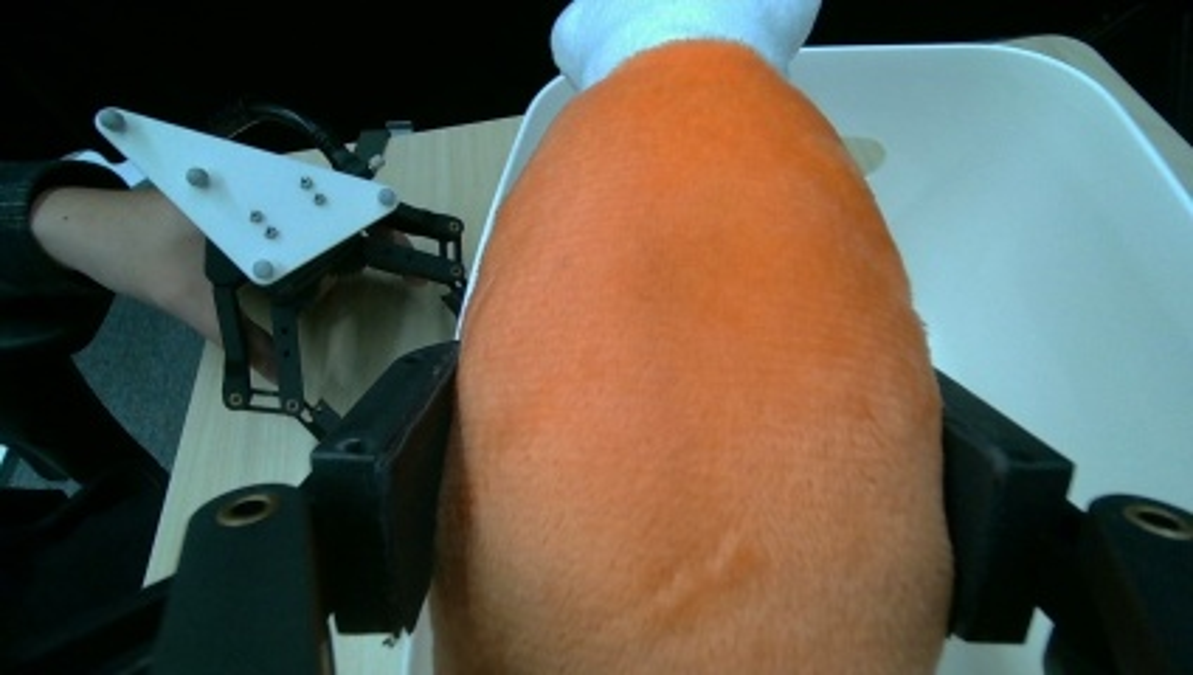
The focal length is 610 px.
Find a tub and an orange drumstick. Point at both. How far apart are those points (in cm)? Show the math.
Tub: at (1039, 240), depth: about 22.3 cm
Orange drumstick: at (690, 367), depth: about 6.5 cm
Offset across the image: about 15.8 cm
Depth offset = 22.3 - 6.5 = 15.8 cm
Distance = sqrt(offset across the image^2 + depth offset^2) = sqrt(15.8^2 + 15.8^2) = 22.3 cm
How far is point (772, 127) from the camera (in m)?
0.077
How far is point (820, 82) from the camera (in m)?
0.225
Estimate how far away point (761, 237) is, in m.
0.069
